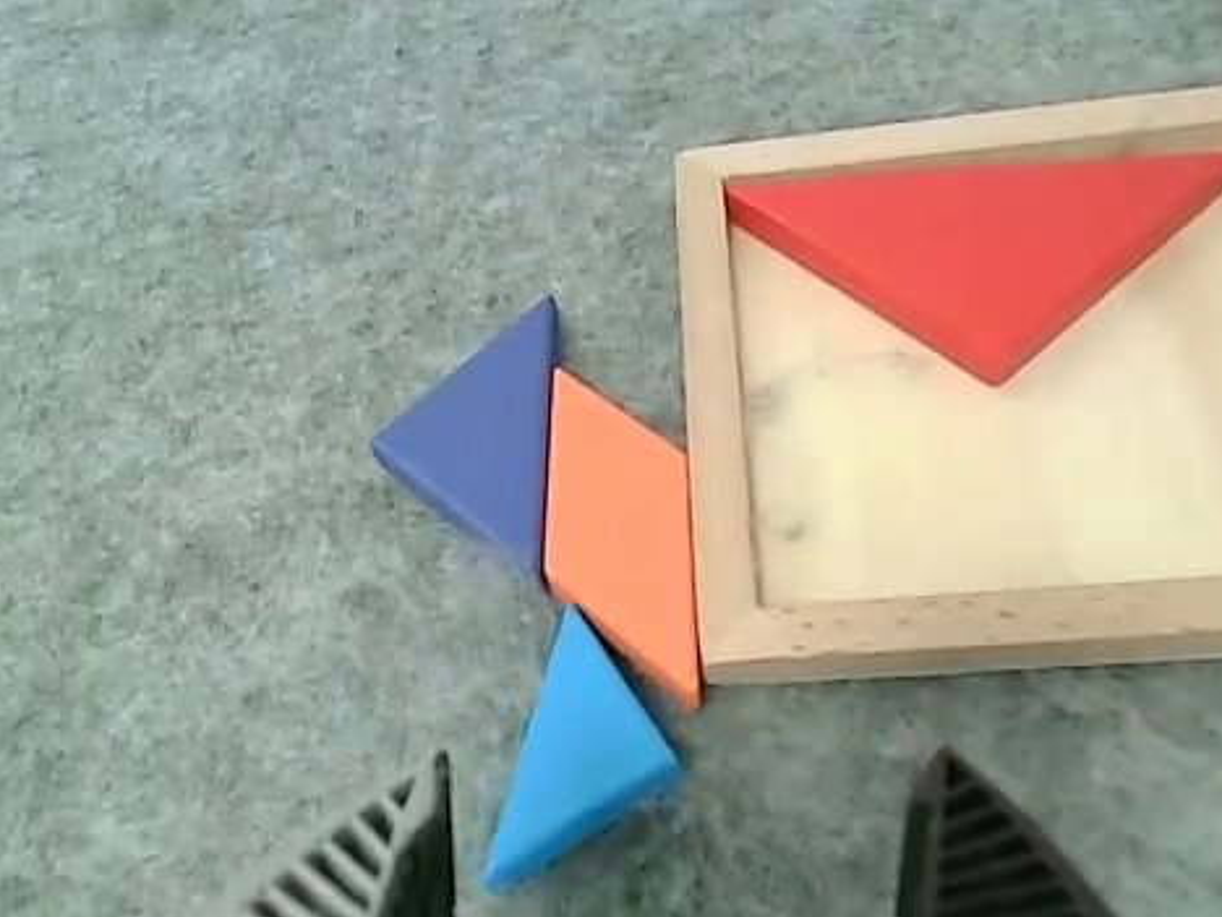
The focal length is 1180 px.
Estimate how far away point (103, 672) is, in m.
0.214
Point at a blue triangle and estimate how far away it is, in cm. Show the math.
Pixel: (578, 766)
Endpoints: (520, 744), (667, 791)
Size in the image = sqrt((667 - 520)**2 + (791 - 744)**2) = 154 px
Actual size ~ 2.4 cm
Distance from the camera = focal length * actual size / size in the image = 1180 * 2.4 / 154 = 18.4 cm
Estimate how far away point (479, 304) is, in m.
0.243
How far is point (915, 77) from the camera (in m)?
0.254
